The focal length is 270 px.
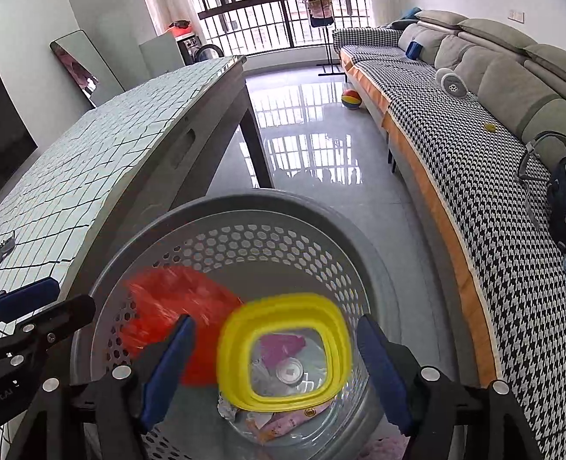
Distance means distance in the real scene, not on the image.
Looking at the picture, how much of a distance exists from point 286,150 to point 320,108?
0.72 meters

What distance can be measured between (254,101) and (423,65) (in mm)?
1625

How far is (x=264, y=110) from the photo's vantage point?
7.305 feet

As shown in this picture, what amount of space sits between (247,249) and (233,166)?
4.593 ft

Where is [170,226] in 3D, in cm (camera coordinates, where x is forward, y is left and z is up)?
(25.3, 11.4, 0.5)

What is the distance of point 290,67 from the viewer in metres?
3.24

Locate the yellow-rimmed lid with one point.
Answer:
(284,352)

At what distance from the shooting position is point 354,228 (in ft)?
0.60

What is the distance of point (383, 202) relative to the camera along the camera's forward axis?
1.20 meters

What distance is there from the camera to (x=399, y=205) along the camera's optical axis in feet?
3.84

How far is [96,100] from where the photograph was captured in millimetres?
1616

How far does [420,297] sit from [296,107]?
1.88 m

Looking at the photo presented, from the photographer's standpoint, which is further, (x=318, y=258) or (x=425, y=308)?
(x=425, y=308)

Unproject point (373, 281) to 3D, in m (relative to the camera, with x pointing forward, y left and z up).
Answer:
(0.151, -0.054, -0.030)

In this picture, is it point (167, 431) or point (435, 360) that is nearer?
point (167, 431)

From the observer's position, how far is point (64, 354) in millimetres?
155

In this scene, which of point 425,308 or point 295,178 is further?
point 295,178

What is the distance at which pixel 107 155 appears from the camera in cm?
35.0
